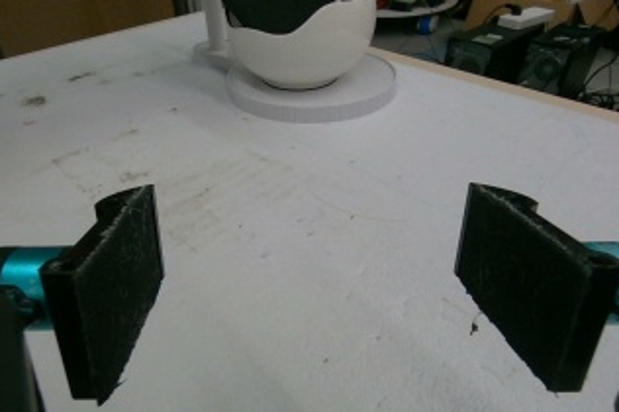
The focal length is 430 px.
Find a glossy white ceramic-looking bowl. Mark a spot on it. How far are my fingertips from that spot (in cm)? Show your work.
Where the fingertips would meet: at (309, 259), depth ≈ 11.2 cm
Glossy white ceramic-looking bowl: at (300, 59), depth ≈ 35.4 cm
Forward = object depth − fingertip depth = 35.4 − 11.2 = 24.2 cm
Right of the fingertips ≈ 1.2 cm
Down from the fingertips ≈ -15.2 cm
Distance = √(forward² + right² + down²) = √(24.2² + 1.2² + (-15.2)²) = 28.6 cm
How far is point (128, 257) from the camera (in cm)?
9.2
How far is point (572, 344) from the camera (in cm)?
7.3
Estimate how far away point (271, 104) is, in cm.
37.3
